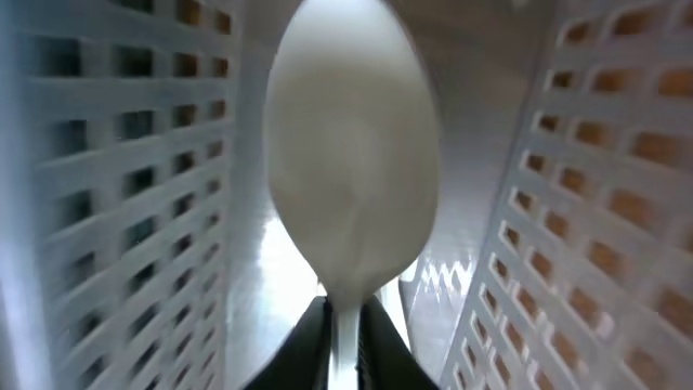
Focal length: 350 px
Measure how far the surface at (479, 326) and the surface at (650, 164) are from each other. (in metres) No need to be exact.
0.09 meters

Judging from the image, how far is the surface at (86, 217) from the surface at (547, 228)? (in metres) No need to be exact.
0.12 meters

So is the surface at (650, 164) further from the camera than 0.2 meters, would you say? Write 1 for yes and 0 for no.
0

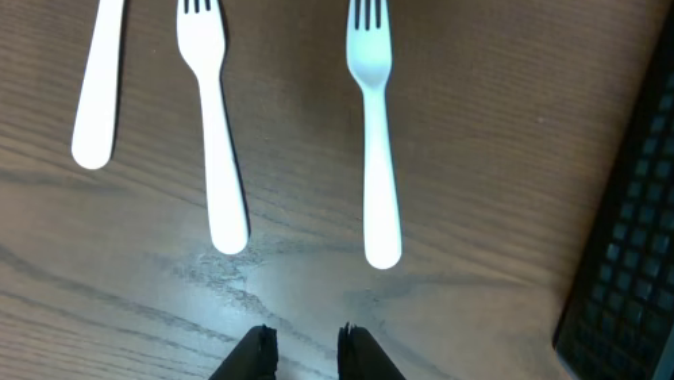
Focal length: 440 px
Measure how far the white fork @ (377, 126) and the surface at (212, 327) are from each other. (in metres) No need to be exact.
0.16 meters

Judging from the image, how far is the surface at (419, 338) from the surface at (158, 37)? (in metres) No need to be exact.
0.24 meters

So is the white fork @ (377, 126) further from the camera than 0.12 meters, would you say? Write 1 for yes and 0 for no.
1

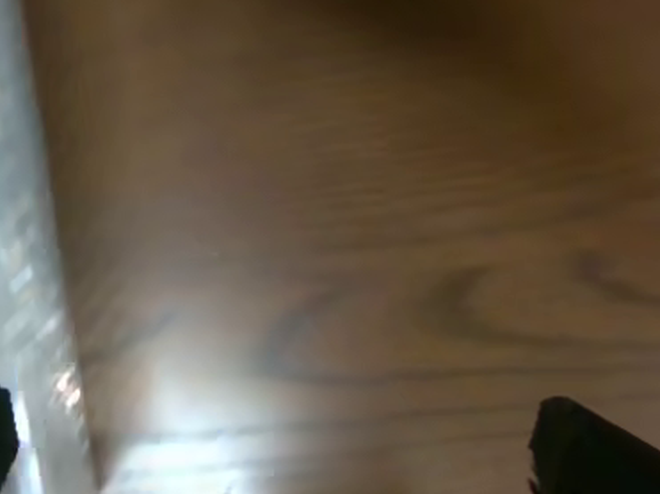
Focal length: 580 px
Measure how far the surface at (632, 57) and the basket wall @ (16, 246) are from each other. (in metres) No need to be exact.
0.31 meters

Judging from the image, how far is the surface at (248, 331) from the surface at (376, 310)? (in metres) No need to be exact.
0.06 meters

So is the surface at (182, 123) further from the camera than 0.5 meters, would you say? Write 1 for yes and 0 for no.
0

